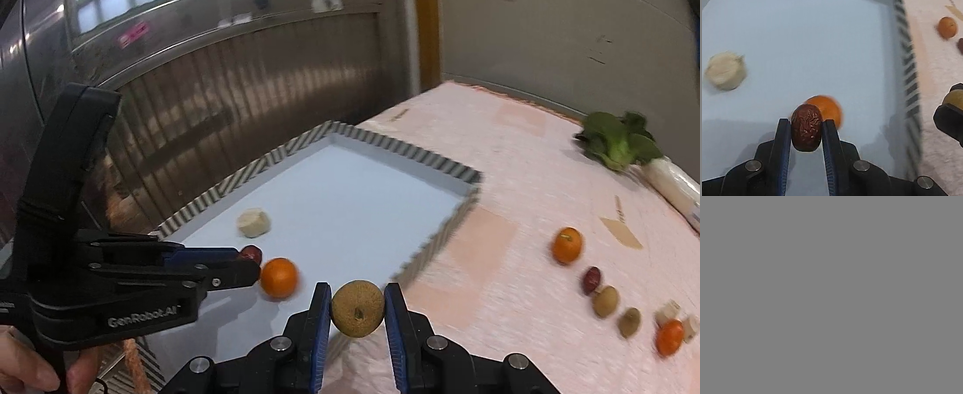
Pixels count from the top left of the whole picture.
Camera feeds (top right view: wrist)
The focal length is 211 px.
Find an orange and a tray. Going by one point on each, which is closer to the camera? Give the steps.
Orange: at (828, 110), depth: about 14.6 cm
Tray: at (904, 45), depth: about 20.1 cm
Compare the depths: 14.6 < 20.1
Closer to the camera: orange
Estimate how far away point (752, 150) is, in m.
0.147
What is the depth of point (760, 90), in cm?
17.4
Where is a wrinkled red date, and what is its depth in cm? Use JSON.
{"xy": [806, 132], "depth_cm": 11.8}
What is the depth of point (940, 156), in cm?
17.1
